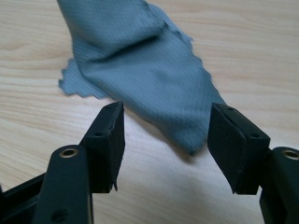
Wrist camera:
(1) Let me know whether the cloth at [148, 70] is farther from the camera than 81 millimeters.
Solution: yes
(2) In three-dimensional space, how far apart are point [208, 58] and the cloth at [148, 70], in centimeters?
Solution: about 6.3 centimeters
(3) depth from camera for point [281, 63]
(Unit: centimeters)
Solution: about 17.6 centimeters
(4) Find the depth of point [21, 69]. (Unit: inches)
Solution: about 7.4 inches
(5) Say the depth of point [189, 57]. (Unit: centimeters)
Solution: about 15.6 centimeters
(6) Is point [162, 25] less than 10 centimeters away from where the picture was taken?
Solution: no
